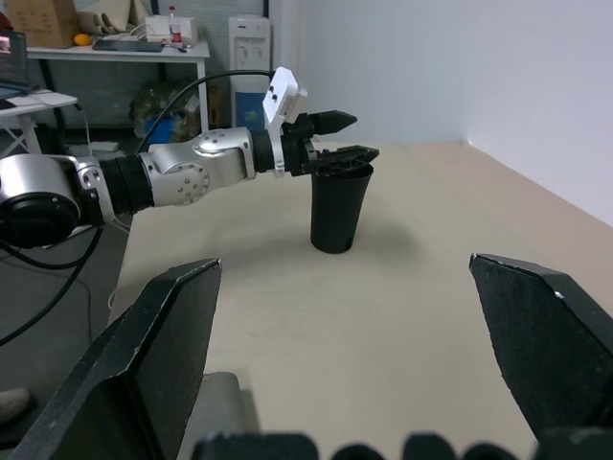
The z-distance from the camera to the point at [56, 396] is 5.6 centimeters.
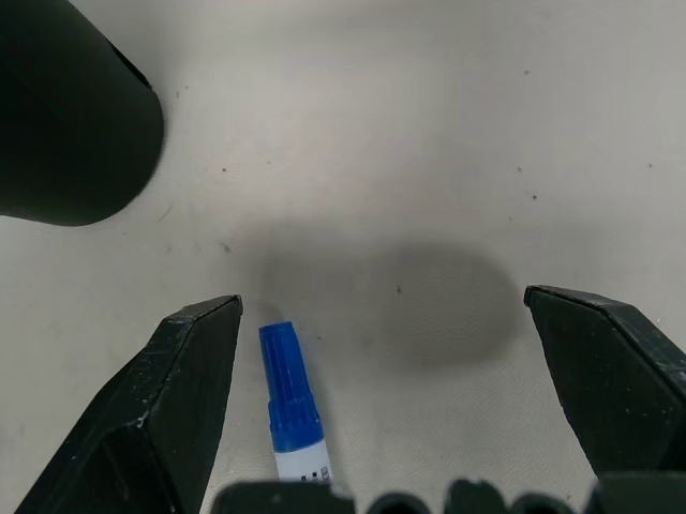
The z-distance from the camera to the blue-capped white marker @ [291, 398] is 10.5 centimeters.
